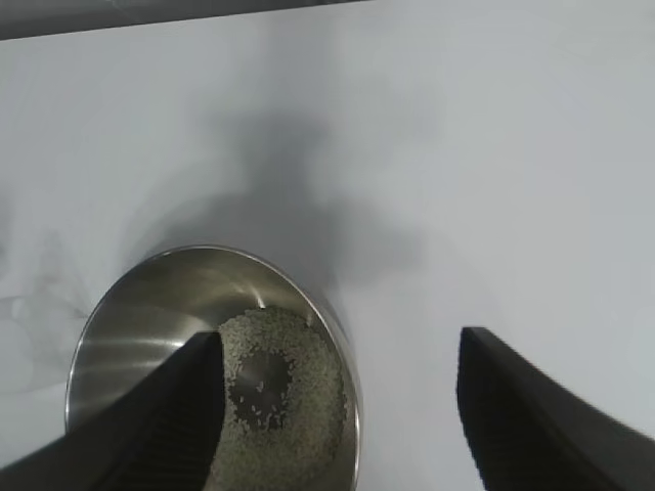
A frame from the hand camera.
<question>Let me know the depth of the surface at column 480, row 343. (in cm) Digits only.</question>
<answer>10.8</answer>
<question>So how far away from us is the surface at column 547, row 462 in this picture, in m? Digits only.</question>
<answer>0.077</answer>
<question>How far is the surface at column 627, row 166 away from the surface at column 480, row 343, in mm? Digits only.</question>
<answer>257</answer>
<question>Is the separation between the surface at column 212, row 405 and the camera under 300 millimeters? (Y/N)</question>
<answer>Y</answer>
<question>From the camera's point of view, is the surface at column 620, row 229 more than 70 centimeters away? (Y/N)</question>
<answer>N</answer>
